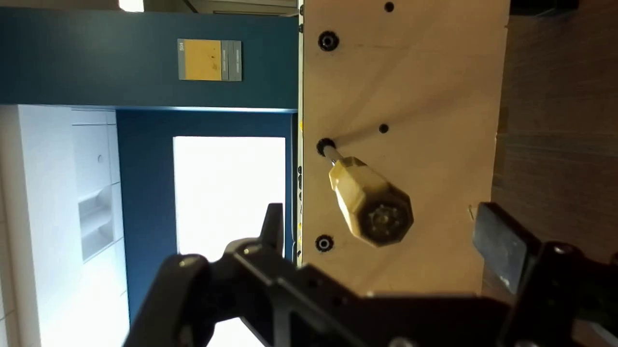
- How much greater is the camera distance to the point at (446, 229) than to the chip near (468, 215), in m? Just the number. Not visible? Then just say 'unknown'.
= unknown
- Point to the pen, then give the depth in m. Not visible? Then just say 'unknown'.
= unknown
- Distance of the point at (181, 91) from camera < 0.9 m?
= No.
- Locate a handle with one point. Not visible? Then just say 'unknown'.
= (364, 195)
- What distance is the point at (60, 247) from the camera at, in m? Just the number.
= 2.97
